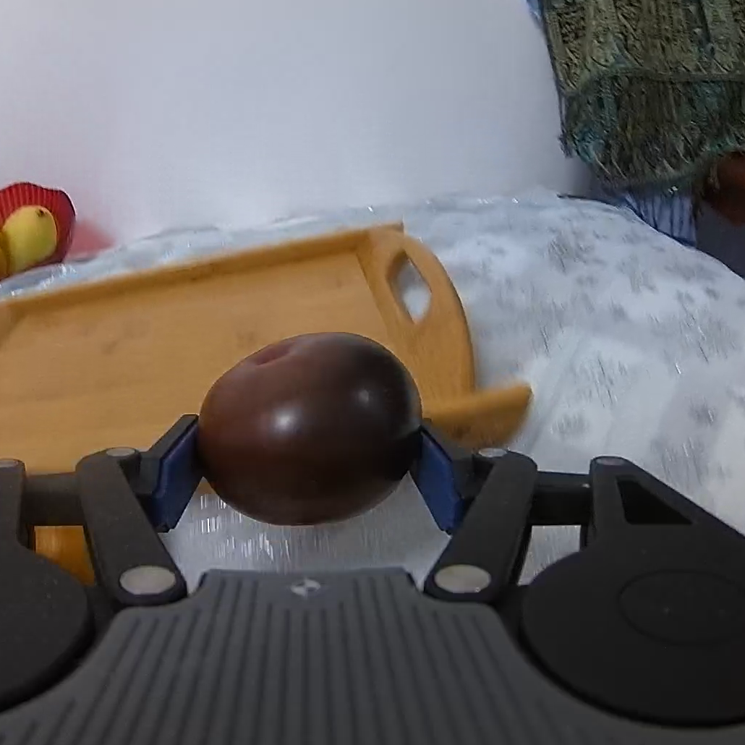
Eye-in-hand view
Q1. If the pale sparkly cloth near (653, 358) were nudged toward the picture's centre line, which way would it travel, left or right?
A1. left

Q2. Which image half, right or left, should the arm drop a lid in so it shares a side with the part of the bamboo tray near (66, 375)?
A2. left

